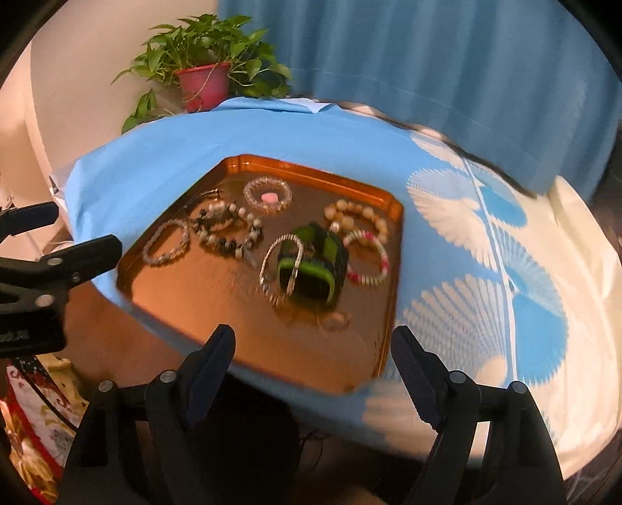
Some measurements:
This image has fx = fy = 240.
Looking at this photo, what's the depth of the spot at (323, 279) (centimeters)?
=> 16.5cm.
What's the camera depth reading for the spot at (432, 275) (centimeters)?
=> 22.5cm.
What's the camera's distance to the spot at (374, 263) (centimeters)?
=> 22.6cm.
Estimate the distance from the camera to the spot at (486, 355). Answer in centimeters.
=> 16.8cm.
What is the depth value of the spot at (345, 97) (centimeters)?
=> 55.4cm.
